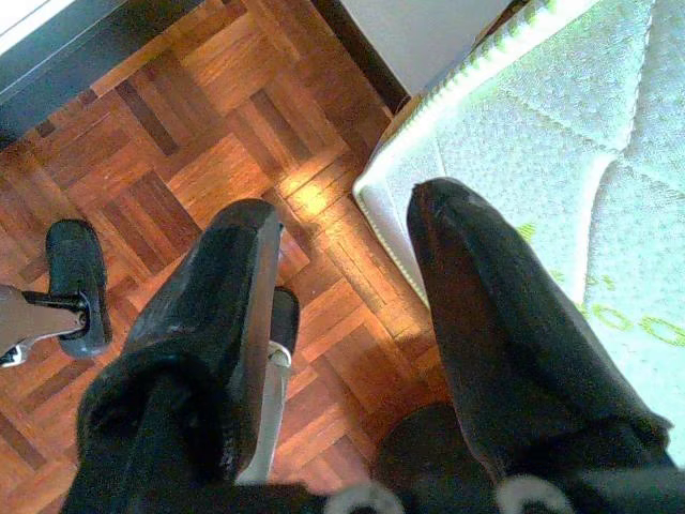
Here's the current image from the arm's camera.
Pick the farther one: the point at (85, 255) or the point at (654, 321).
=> The point at (85, 255)
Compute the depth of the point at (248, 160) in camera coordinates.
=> 26.3 inches
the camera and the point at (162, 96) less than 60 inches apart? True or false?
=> True
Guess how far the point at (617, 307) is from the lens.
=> 7.2 inches
